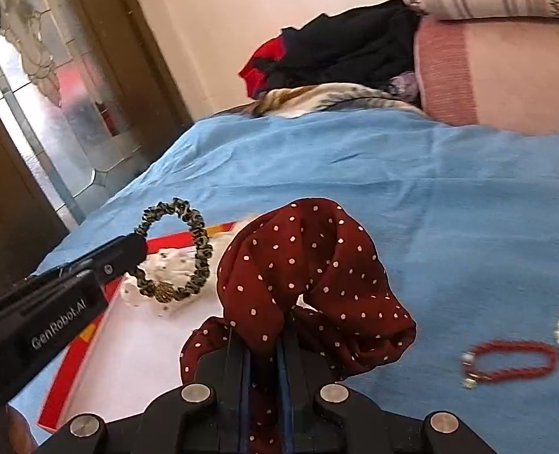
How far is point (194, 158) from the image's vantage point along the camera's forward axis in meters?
0.70

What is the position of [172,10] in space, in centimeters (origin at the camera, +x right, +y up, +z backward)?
(-36.4, 76.4, -105.2)

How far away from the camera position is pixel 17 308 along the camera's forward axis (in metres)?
0.11

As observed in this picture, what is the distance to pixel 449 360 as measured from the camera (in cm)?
22.9

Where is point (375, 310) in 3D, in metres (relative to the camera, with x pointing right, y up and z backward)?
(0.033, -0.028, -0.118)

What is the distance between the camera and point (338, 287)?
116mm

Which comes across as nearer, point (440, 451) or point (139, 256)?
point (440, 451)

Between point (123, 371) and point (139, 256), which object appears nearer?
point (139, 256)

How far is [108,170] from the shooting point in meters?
1.02

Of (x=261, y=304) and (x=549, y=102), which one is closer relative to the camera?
(x=261, y=304)

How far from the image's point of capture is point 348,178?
1.566ft

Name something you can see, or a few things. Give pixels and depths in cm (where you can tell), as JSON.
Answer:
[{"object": "blue bedspread", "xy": [496, 206], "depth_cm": 33.4}, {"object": "dark red polka-dot scrunchie", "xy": [310, 275], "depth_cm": 11.7}, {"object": "red bead bracelet", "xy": [510, 354]}, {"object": "tray", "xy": [76, 369], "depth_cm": 30.5}, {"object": "glass door", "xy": [29, 20]}]

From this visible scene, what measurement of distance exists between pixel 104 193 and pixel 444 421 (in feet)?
3.70

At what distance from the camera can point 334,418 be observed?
0.07 metres

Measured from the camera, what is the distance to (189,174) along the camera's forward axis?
0.65 meters

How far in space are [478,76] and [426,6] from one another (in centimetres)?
13.7

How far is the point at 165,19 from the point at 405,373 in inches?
50.53

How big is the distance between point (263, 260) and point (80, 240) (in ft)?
1.93
